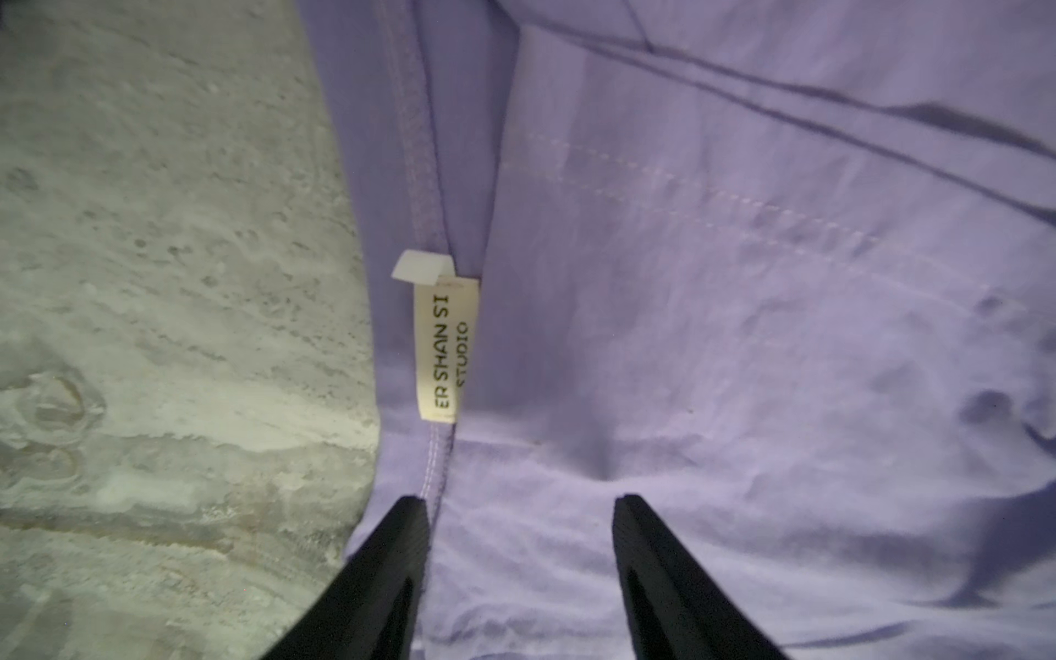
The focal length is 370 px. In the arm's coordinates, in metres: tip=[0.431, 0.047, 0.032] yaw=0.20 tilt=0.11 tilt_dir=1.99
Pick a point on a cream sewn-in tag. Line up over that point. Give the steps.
Cream sewn-in tag: pixel (445, 303)
Where the gripper would land: (522, 464)
Offset right in the picture ≈ -0.020 m
Offset up in the picture ≈ 0.049 m
Picture right, in the arm's axes = (cos(yaw), sin(yaw)) = (cos(0.20), sin(0.20)) = (0.980, 0.199)
Picture up, in the arm's axes = (-sin(yaw), cos(yaw)) = (-0.199, 0.980)
Move = offset right × picture right + offset up × picture up = -0.020 × (0.980, 0.199) + 0.049 × (-0.199, 0.980) = (-0.029, 0.044) m
Goal = tip + move = (0.431, 0.047) + (-0.029, 0.044) = (0.402, 0.091) m
Distance to move = √((-0.029)² + 0.044²) = 0.053 m
Lined up before moving (within 0.02 m)? 0.053 ≥ 0.02, so no
